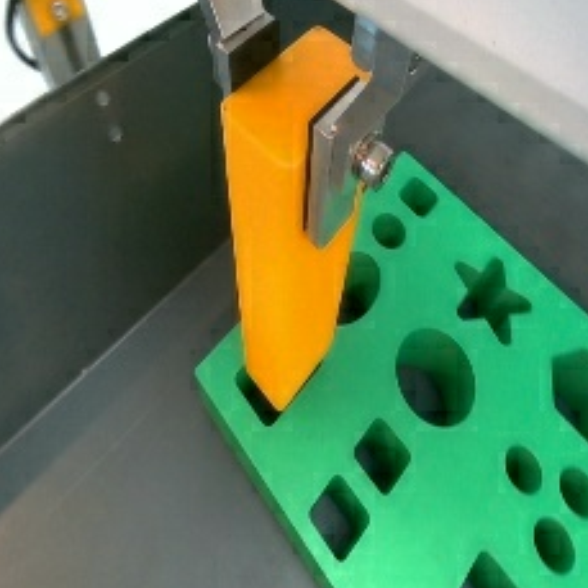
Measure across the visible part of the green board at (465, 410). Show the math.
True size ≈ 23.5 cm
Edge pixels: (314, 566), (572, 301)
Size in the image = √((572 - 314)² + (566 - 301)²) = 370 px
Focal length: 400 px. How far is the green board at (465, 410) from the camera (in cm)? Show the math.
Distance from the camera = focal length × true size / size in the image = 400 × 23.5 / 370 = 25.4 cm
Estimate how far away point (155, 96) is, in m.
0.27
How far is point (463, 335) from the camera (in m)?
0.28
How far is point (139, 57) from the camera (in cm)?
25.6
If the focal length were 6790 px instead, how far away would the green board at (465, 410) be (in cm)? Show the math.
Distance from the camera = focal length × true size / size in the image = 6790 × 23.5 / 370 = 431.3 cm
